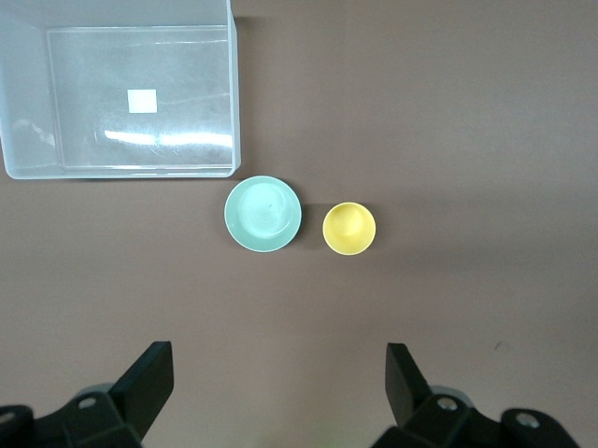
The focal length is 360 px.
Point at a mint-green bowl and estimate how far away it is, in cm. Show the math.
Position in the image: (263, 209)
Edges: (235, 187), (290, 241)
Size in pixels = sqrt((290 - 235)^2 + (241 - 187)^2) = 77 px
True size: about 12.1 cm
Distance from the camera = focal length * true size / size in pixels = 360 * 12.1 / 77 = 56.6 cm
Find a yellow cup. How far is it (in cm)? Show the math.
Position in the image: (349, 224)
Edges: (322, 229), (375, 229)
Size in pixels = 375 - 322 = 53 px
True size: about 7.7 cm
Distance from the camera = focal length * true size / size in pixels = 360 * 7.7 / 53 = 52.3 cm
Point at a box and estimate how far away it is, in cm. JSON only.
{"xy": [119, 89], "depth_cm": 57.3}
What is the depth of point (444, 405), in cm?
10.3
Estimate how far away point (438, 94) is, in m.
0.570
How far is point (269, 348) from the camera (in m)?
0.648
